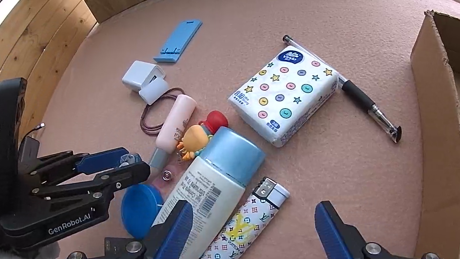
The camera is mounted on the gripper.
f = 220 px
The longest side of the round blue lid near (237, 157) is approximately 1.6 inches.
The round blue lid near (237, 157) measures 1.1 inches across.
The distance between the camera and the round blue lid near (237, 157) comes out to 5.8 inches.
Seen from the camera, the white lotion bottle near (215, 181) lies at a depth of 5.7 inches.
